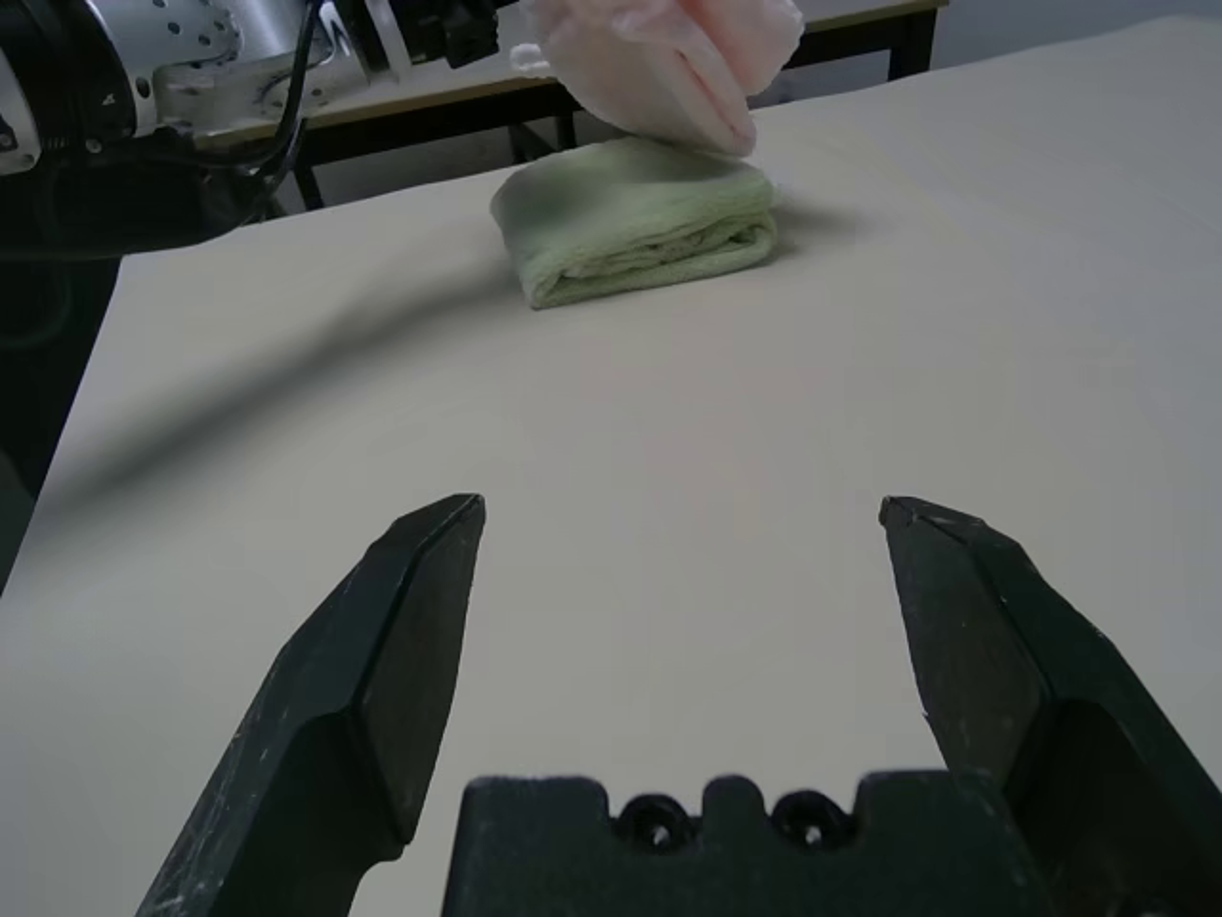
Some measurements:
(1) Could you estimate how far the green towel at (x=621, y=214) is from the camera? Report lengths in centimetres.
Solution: About 46.0 centimetres
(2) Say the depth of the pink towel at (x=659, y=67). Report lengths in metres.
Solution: About 0.430 metres
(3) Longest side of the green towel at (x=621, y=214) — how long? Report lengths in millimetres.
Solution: About 172 millimetres
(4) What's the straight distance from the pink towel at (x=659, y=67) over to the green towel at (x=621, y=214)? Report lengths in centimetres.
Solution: About 8.4 centimetres
